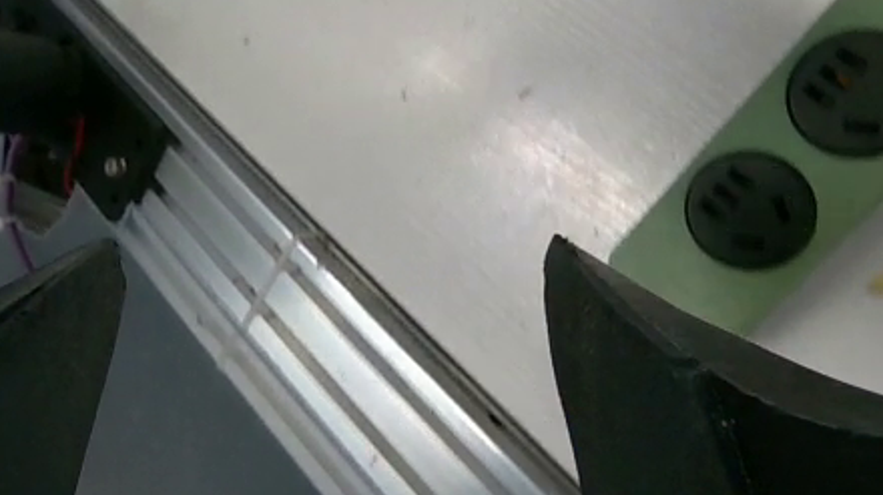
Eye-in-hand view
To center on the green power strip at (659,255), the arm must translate right.
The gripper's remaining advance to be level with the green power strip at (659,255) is 6.0cm.
